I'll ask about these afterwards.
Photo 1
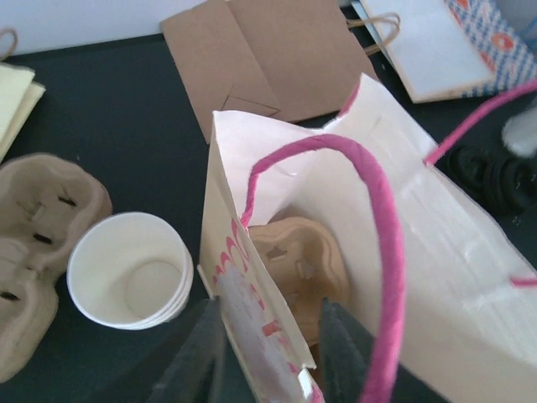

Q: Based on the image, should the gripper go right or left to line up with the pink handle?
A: right
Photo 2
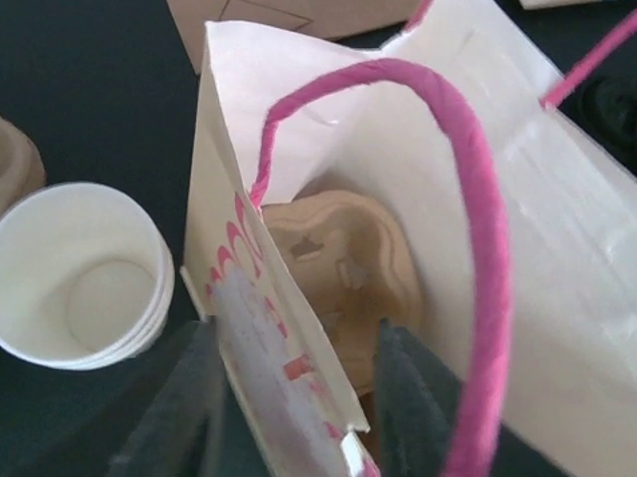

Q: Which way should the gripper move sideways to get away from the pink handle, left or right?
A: left
